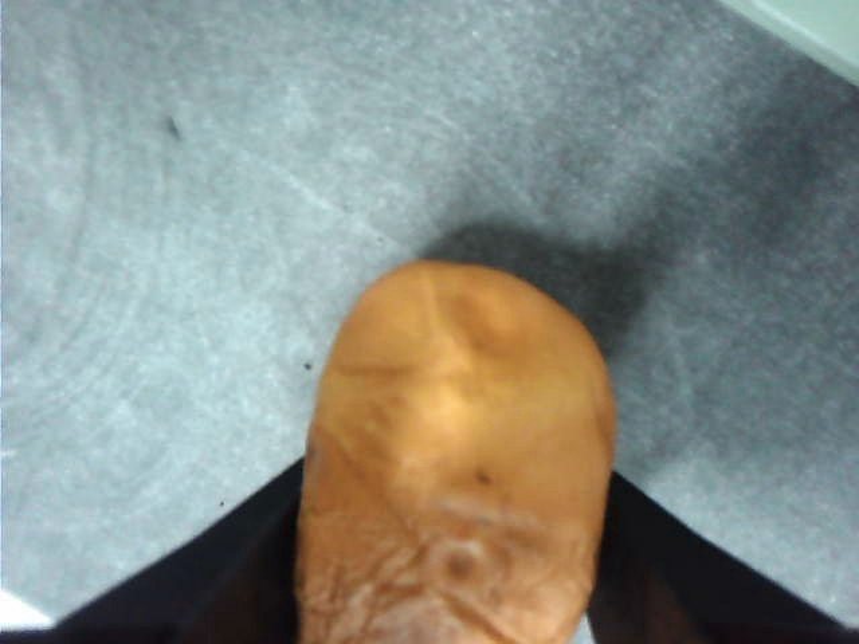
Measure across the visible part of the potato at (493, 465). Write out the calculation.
Actual size ≈ 4.5 cm
Edges: (308, 445), (610, 478)
Size in the image = sqrt((610 - 308)^2 + (478 - 445)^2) = 304 px
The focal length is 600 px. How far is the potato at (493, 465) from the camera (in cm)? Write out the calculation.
Depth = focal length * actual size / size in the image = 600 * 4.5 / 304 = 8.9 cm
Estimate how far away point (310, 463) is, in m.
0.089
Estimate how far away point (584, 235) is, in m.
0.116
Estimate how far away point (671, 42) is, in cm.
10.4
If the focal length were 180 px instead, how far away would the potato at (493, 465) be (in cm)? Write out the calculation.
Depth = focal length * actual size / size in the image = 180 * 4.5 / 304 = 2.7 cm
